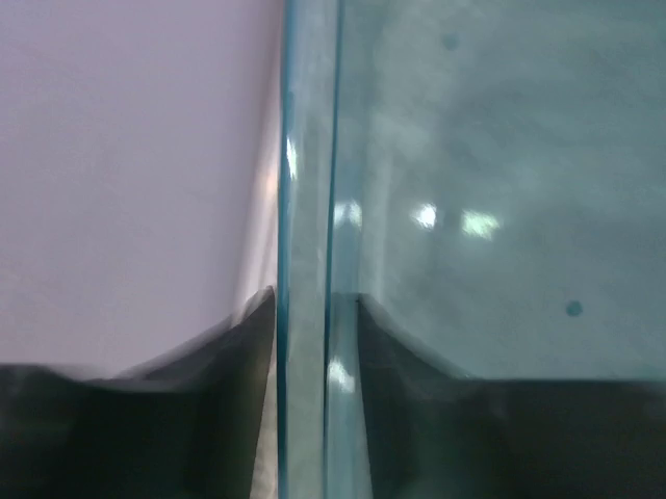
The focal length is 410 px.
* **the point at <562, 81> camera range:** 22.7 cm
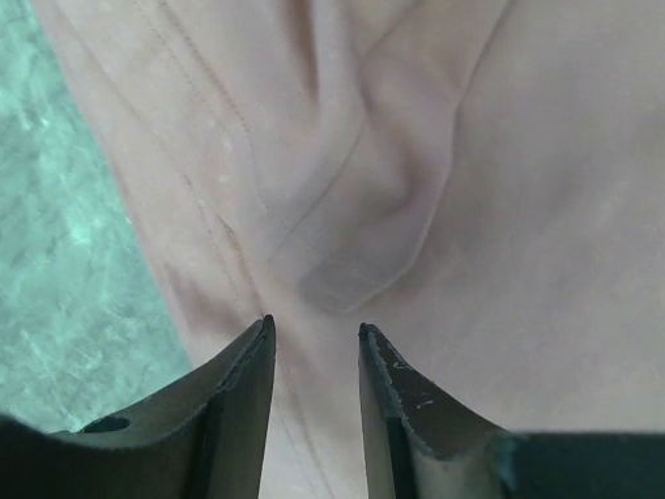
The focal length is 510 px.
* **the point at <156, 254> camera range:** 17.4 cm
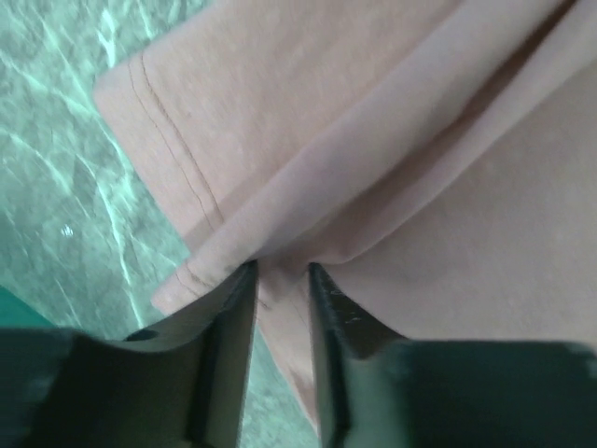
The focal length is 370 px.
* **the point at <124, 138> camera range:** 16.2 cm
